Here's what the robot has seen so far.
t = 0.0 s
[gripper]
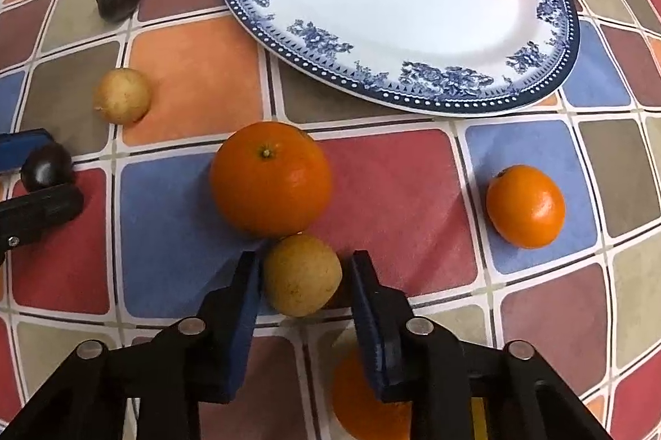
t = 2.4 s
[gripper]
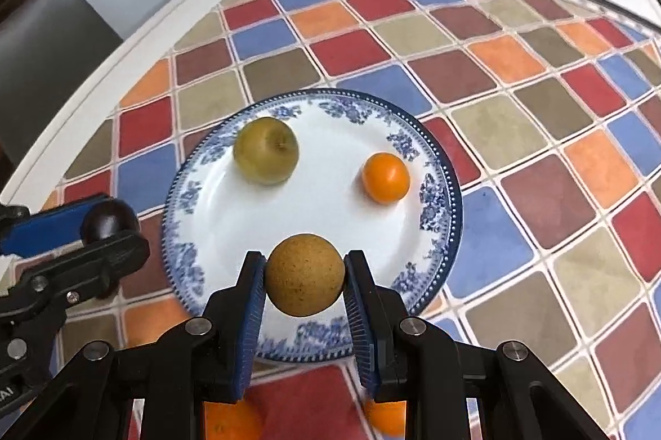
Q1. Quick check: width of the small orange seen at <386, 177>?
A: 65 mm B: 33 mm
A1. B

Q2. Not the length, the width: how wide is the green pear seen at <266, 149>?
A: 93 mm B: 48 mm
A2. B

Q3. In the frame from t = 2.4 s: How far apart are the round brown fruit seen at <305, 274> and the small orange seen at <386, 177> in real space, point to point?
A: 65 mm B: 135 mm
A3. B

